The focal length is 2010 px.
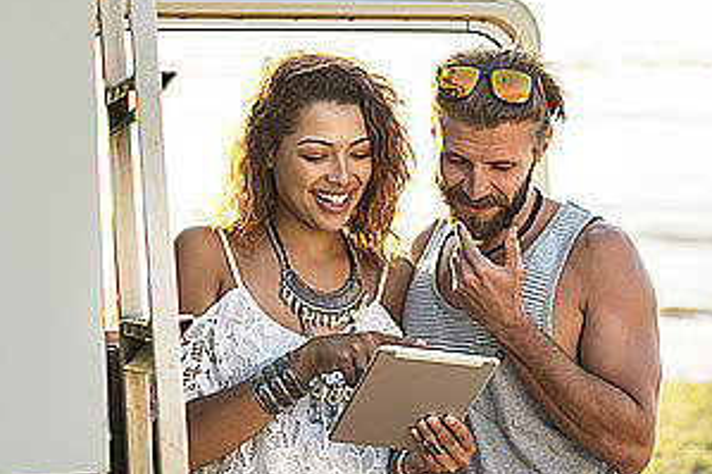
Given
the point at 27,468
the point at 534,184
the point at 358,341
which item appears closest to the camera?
the point at 27,468

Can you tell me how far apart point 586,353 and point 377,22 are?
0.85 meters

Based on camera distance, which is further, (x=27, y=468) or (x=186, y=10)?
(x=186, y=10)

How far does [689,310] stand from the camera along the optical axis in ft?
63.8

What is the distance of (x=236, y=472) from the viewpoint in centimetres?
344

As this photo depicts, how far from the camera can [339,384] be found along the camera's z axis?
3.51 m

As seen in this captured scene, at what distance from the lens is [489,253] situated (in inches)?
145

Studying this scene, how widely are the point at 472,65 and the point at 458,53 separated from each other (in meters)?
0.06

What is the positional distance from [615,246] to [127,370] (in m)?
1.10

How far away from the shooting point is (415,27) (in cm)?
400

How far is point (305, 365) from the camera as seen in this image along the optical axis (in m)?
3.27

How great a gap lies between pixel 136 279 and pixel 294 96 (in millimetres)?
696

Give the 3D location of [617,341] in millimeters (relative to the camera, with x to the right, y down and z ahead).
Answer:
(465, 186, 3569)

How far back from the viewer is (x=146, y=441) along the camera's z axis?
2966 mm

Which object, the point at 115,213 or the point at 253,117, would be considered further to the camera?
the point at 253,117

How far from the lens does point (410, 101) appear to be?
145 inches

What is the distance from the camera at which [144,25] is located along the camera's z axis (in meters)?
2.70

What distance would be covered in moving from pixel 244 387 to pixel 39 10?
35.5 inches

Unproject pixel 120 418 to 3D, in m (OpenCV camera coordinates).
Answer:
(-0.40, 0.30, 3.40)

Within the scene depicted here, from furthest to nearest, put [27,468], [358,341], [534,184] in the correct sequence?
1. [534,184]
2. [358,341]
3. [27,468]

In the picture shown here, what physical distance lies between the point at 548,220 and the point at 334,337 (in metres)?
0.61

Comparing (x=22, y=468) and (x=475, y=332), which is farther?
(x=475, y=332)

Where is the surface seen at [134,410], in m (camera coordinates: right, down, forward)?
(-0.32, 0.25, 2.98)
